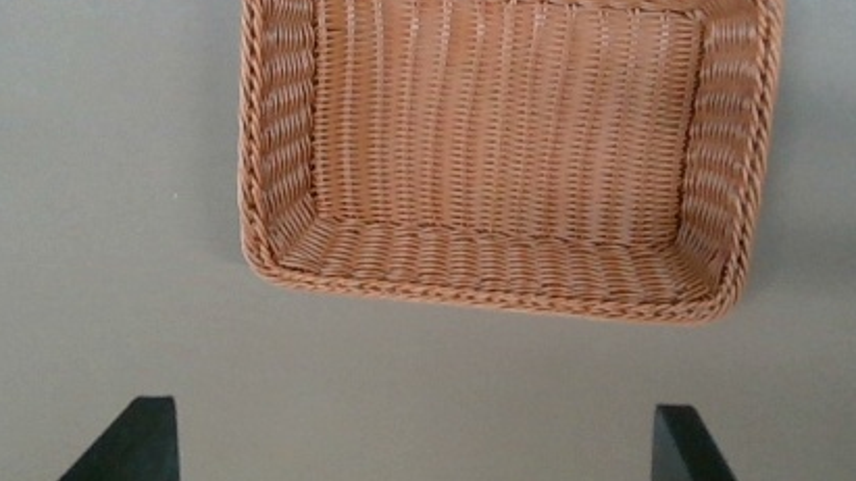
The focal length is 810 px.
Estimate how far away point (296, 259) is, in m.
0.568
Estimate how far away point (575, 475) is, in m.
0.646
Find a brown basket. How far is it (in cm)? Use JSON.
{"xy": [505, 123], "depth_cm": 58.9}
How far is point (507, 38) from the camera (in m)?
0.575
